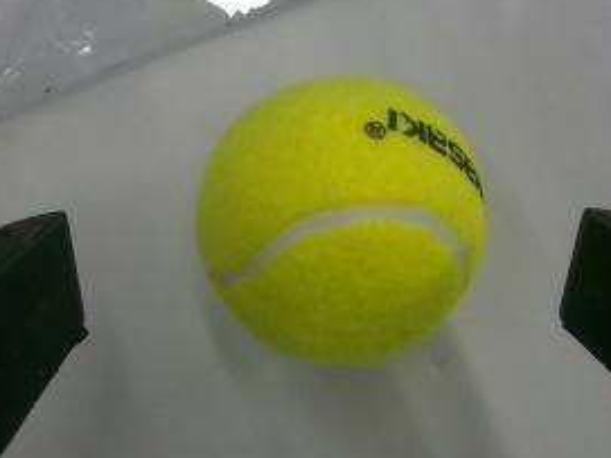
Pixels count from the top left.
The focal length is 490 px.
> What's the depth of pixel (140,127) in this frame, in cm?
About 15.6 centimetres.
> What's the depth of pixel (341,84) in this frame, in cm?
About 9.9 centimetres.
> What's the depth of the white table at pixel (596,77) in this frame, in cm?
About 16.4 centimetres.
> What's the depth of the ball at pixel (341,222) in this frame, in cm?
About 8.8 centimetres.
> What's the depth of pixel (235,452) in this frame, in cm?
About 13.6 centimetres.
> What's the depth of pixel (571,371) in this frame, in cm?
About 14.4 centimetres.
